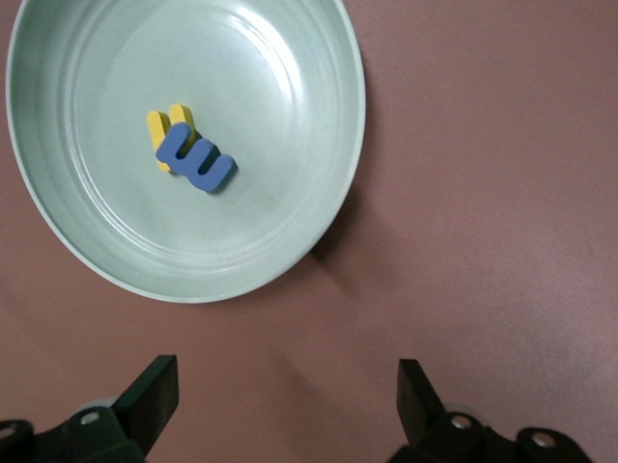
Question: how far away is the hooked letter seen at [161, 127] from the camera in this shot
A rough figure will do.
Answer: 21 cm.

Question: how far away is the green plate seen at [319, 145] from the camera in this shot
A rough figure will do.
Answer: 20 cm.

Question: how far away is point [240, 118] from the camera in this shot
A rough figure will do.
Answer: 21 cm.

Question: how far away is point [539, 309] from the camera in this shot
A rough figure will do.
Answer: 20 cm.

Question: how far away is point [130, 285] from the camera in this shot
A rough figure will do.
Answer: 21 cm.

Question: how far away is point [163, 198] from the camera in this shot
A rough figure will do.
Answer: 22 cm.

